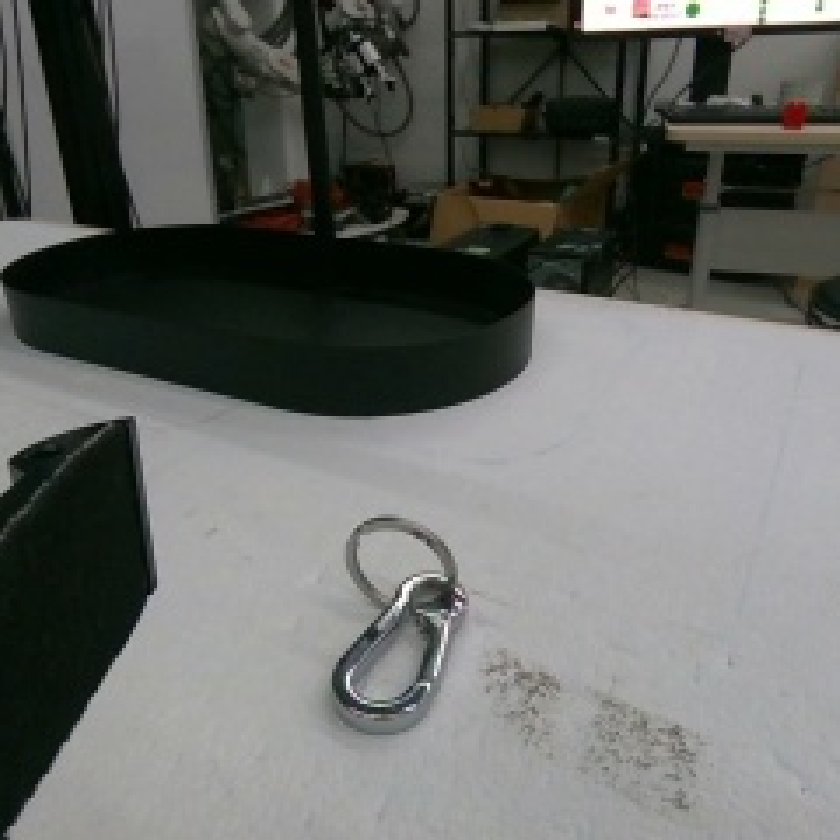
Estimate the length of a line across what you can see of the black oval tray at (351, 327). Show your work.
Real size ≈ 25.4 cm
Edges: (6, 291), (528, 347)
Size in the image = √((528 − 6)² + (347 − 291)²) = 525 px
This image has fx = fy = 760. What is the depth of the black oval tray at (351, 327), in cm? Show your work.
Depth = focal length × real size / size in the image = 760 × 25.4 / 525 = 36.8 cm
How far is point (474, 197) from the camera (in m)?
2.675
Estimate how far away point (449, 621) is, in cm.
18.7
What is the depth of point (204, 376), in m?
0.326
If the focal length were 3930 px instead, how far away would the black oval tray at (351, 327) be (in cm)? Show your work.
Depth = focal length × real size / size in the image = 3930 × 25.4 / 525 = 190.1 cm
